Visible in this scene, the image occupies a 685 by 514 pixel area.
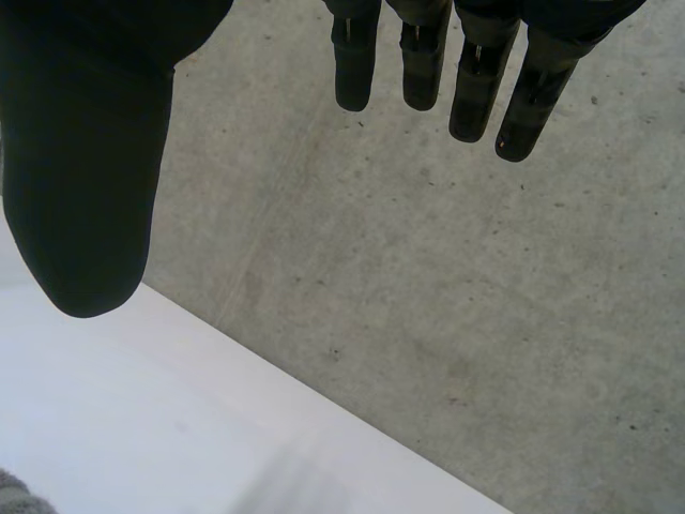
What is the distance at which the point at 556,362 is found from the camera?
2.036 feet

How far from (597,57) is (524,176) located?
18.7 cm

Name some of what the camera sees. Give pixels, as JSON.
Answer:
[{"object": "towel", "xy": [16, 498]}]

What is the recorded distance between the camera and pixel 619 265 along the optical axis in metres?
0.593

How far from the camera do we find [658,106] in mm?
570

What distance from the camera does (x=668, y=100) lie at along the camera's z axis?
1.859 ft

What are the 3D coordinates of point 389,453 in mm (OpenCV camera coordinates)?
(78, 309, 650)

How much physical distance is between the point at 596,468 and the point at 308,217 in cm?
57.7

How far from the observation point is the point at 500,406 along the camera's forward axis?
644mm

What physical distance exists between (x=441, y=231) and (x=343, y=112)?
24.6 centimetres

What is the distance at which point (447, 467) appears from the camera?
2.189 feet

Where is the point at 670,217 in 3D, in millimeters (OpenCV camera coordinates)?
(456, -49, 574)

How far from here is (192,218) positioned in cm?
75.3

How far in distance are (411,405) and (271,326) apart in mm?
267

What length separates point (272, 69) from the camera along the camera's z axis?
700 millimetres
